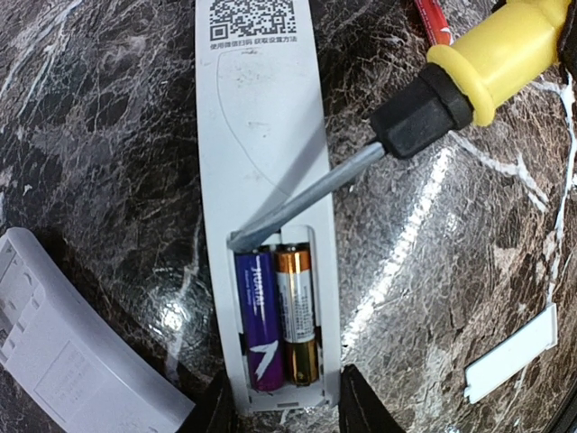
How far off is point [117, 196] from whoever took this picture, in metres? It's roughly 0.100 metres from the lens.
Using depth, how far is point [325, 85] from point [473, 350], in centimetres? Estimated: 12.6 centimetres.
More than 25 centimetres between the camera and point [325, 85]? No.
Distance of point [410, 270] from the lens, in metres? Close to 0.106 metres.
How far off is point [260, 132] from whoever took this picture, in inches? I'd estimate 3.1 inches.
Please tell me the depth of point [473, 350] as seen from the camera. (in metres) Approximately 0.109 metres.
